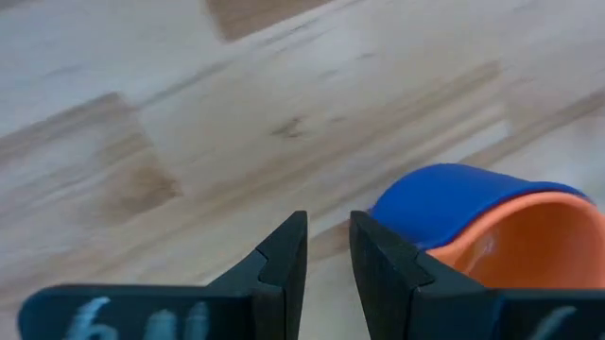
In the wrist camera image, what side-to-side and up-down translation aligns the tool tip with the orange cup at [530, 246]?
89 mm right / 20 mm down.
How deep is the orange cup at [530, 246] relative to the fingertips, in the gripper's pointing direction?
About 17 mm.
